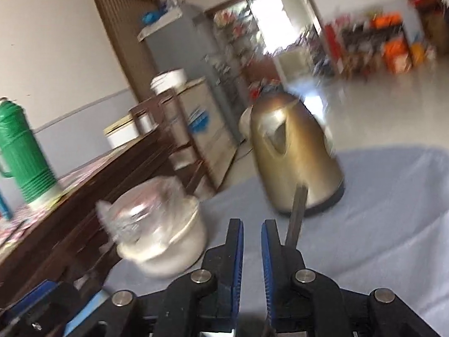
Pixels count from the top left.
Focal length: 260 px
Does nudging the bronze kettle on its left side, as the camera sees it, move it farther or closer, relative to the green jug?
farther
Would moving the gripper leftward in the image take it from the bronze kettle toward the green jug?
yes
